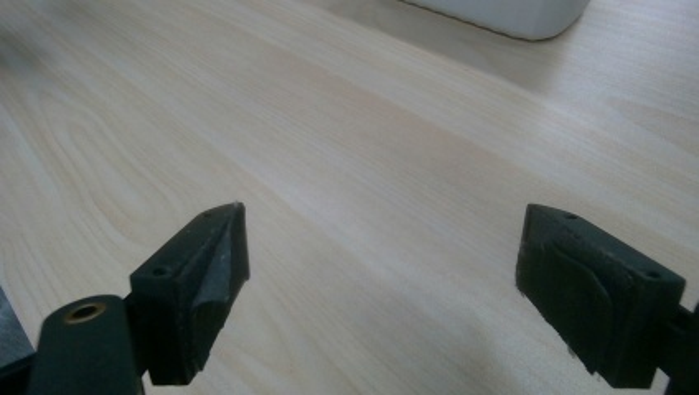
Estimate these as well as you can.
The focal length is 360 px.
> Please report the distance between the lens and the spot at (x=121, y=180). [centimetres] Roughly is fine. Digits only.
19
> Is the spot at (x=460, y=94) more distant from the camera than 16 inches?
No
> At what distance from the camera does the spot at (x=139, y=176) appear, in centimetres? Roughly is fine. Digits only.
19
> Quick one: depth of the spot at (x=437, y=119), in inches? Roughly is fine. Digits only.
7
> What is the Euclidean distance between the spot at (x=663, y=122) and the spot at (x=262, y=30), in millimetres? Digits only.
237
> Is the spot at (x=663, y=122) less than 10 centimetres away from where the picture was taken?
No
